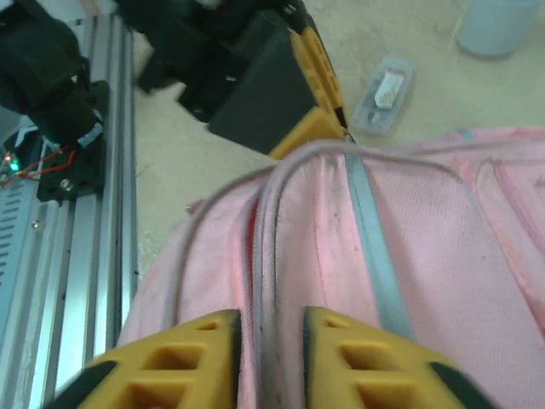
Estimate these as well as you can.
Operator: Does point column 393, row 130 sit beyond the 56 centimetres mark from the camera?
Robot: no
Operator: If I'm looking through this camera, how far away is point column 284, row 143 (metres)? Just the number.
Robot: 0.156
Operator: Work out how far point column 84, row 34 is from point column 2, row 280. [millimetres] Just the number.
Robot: 446
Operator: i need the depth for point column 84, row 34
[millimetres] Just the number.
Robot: 565
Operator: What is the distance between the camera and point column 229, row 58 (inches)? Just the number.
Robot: 5.3
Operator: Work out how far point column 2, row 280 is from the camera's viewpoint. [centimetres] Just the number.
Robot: 31.5
